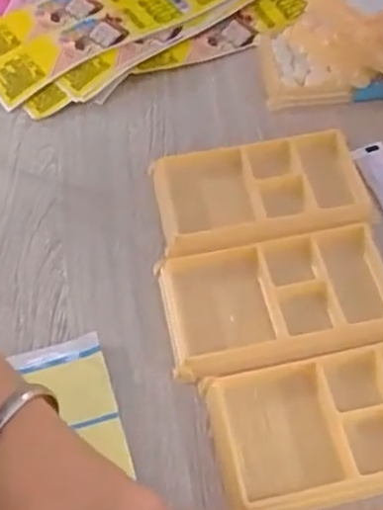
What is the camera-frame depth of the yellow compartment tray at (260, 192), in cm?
43.5
